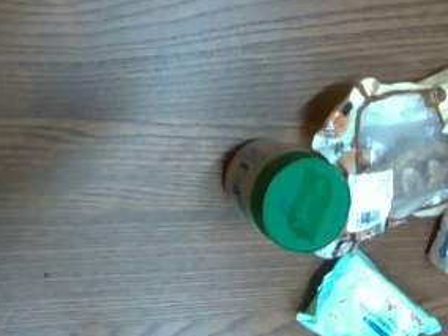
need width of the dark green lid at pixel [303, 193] Close to 7 cm.
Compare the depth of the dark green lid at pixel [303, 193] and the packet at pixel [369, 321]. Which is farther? The packet is deeper.
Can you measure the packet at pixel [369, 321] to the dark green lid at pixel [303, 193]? Roughly 18 cm in a straight line.
